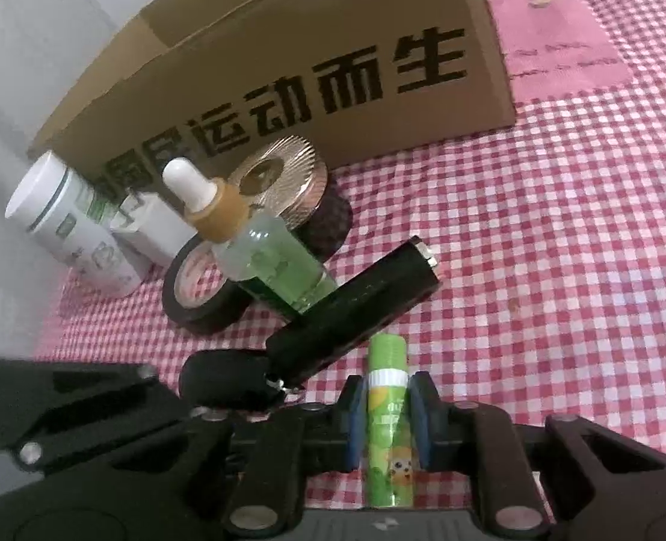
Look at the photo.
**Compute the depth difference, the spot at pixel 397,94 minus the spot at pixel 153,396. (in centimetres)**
6.0 centimetres

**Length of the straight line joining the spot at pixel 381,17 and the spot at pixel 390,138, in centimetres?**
7.5 centimetres

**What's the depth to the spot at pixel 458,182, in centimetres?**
21.5 centimetres

